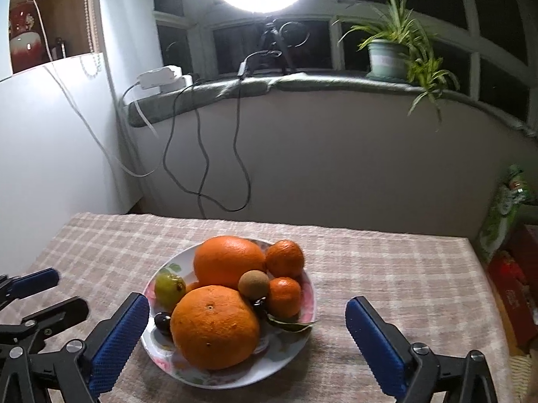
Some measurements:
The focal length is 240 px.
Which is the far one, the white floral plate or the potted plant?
potted plant
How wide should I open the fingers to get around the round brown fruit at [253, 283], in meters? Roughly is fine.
0.03
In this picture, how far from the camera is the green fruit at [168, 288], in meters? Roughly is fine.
0.22
